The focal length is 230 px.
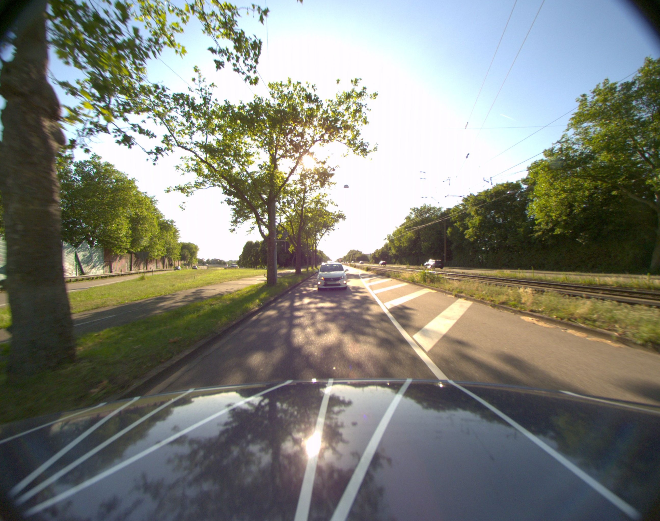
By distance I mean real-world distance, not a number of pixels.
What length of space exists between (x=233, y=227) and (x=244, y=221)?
3.97ft

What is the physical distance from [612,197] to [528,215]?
1006cm

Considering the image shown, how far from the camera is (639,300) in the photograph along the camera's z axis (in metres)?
8.94

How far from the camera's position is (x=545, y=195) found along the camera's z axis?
2467cm

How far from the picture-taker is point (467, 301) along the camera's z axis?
8233mm

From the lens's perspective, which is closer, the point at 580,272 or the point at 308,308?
the point at 308,308

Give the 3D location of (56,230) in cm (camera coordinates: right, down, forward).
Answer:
(-3275, -394, 2766)

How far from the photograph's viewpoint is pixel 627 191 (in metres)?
21.9

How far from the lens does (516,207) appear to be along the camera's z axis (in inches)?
1414

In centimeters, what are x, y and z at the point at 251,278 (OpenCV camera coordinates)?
(-833, 164, 2417)

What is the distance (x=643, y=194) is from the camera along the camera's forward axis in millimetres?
25877

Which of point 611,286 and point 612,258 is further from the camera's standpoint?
point 612,258

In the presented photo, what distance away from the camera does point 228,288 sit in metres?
16.3

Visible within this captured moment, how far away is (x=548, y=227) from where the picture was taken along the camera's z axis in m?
28.4

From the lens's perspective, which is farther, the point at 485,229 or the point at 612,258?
the point at 485,229

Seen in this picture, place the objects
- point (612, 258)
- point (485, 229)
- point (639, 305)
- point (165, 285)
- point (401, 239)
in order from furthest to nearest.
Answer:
1. point (401, 239)
2. point (485, 229)
3. point (612, 258)
4. point (165, 285)
5. point (639, 305)

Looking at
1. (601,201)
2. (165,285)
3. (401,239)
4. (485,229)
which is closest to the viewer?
(165,285)

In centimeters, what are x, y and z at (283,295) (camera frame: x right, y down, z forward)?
(-228, 157, 1110)

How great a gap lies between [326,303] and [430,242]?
2280 inches

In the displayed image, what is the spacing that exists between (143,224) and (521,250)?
69.2m

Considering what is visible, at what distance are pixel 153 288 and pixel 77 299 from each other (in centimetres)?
437

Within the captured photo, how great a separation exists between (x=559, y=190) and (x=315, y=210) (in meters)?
24.2

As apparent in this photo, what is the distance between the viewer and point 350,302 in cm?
934
